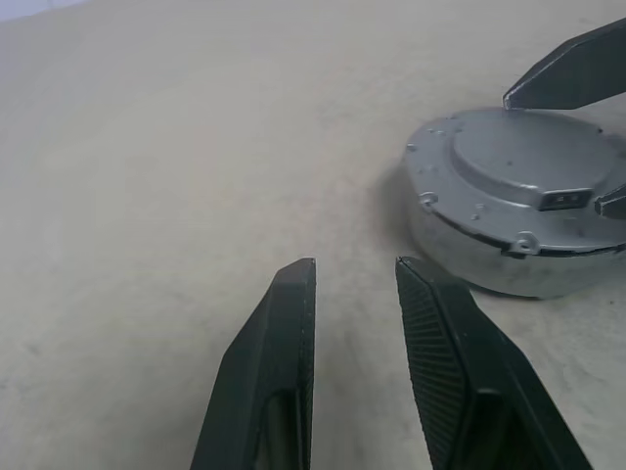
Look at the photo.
At what distance from the camera does the spot at [433, 432] appear? Answer in inches. Digits only.

2.7

At what distance from the camera does the spot at [35, 369] appear? Answer in inches. Digits only.

4.7

At what distance from the camera does the spot at [190, 271] appear? Answer in inches. Digits only.

5.5

